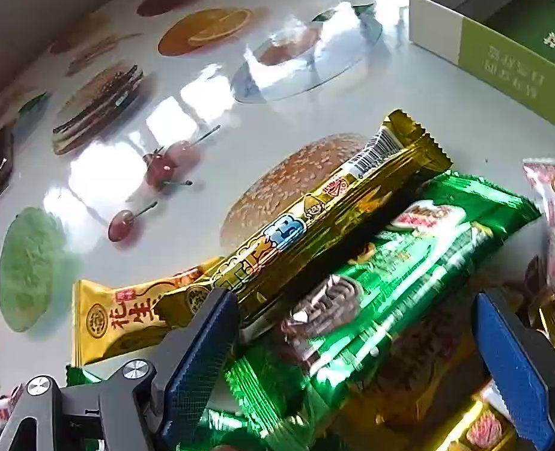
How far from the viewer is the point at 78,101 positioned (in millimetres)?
269

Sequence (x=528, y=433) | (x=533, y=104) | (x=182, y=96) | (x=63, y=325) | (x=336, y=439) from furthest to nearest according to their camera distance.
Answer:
1. (x=182, y=96)
2. (x=63, y=325)
3. (x=533, y=104)
4. (x=336, y=439)
5. (x=528, y=433)

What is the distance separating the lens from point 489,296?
0.10 meters

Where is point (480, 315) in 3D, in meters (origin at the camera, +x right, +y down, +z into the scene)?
(0.061, 0.029, 0.098)

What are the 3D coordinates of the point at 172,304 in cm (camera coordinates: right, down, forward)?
(-4.1, 3.0, 13.5)

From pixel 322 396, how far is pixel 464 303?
5.8 cm

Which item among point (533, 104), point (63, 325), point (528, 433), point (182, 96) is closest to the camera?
point (528, 433)

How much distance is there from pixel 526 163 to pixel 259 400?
5.64 inches

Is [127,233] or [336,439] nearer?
[336,439]

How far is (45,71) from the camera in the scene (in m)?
0.33

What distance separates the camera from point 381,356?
9.6 centimetres

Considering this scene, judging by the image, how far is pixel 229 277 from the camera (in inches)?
5.15

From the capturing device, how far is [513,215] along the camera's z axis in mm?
99

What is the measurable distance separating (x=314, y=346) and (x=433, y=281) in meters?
0.04

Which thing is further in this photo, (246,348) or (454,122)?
(454,122)

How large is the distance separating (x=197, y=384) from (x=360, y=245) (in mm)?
72

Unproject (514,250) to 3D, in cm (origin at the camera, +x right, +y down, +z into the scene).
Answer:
(9.6, 1.2, 12.9)

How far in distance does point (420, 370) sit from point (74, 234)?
0.20 meters

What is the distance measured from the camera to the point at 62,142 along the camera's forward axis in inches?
9.76

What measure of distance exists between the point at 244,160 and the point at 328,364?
0.383ft

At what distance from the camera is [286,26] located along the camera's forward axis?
234 millimetres

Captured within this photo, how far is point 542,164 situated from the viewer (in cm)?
12.9

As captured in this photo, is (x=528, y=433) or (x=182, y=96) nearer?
(x=528, y=433)
